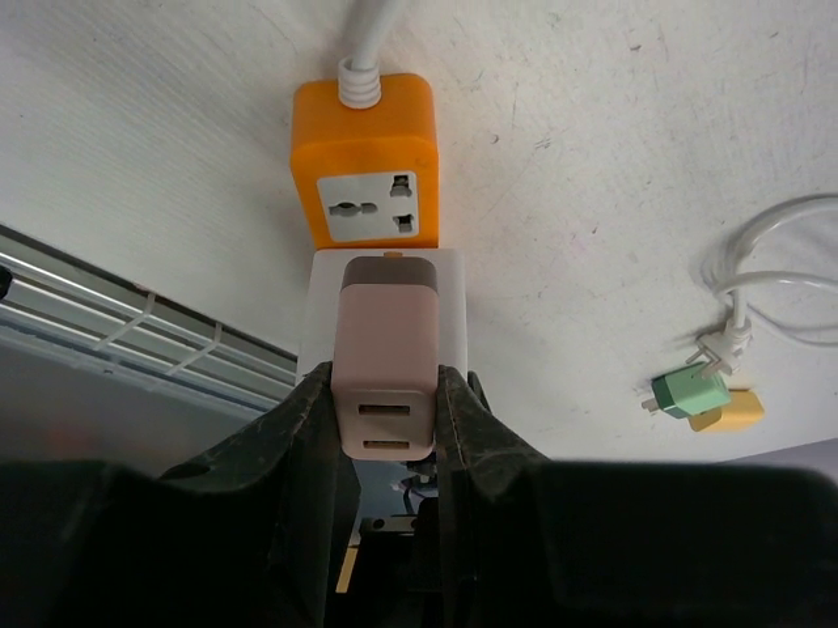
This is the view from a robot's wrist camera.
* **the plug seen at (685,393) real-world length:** 6.3 cm
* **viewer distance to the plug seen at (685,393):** 39.4 cm
